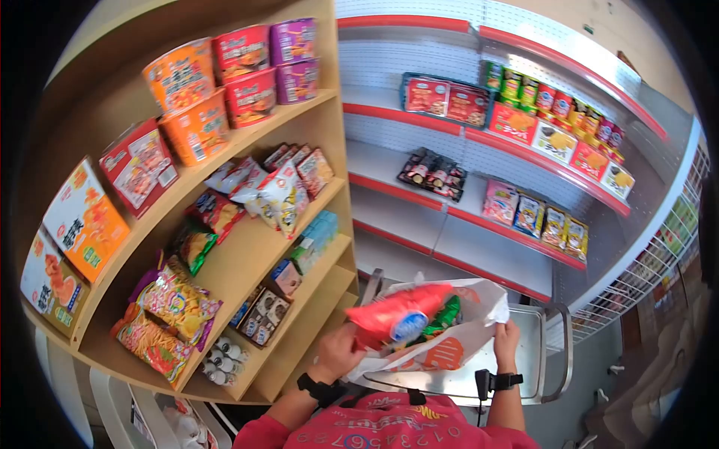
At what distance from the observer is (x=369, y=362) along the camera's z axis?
1.670 feet

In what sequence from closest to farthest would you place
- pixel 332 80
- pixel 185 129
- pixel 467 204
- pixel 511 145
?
1. pixel 185 129
2. pixel 332 80
3. pixel 511 145
4. pixel 467 204

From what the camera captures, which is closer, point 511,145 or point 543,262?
point 511,145

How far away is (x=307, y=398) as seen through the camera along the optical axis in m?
0.311

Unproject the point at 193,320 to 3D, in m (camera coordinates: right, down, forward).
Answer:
(-0.380, 0.198, 0.367)

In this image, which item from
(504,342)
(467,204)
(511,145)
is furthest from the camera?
(467,204)

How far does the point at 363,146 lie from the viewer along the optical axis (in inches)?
49.94

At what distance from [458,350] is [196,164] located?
0.720 meters

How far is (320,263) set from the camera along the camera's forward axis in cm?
92.6

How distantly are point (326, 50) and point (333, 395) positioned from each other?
0.794 meters

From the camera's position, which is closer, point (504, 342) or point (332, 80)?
point (504, 342)

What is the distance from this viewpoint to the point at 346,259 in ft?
3.575

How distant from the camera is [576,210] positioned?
2.559ft

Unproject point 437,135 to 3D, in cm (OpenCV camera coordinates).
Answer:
(33.1, -44.6, 97.4)

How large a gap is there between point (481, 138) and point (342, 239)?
68.4 centimetres

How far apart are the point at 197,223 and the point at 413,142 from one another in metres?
0.988

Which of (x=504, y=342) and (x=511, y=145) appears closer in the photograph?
(x=504, y=342)

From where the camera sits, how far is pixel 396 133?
1073 mm

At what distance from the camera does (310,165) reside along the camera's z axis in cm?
66.8

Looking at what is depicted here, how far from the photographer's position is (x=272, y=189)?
1.690 feet

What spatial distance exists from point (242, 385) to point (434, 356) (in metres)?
0.637

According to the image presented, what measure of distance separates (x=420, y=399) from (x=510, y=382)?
0.612 ft

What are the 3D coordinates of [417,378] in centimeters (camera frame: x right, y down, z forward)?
(23.8, 69.7, 90.4)
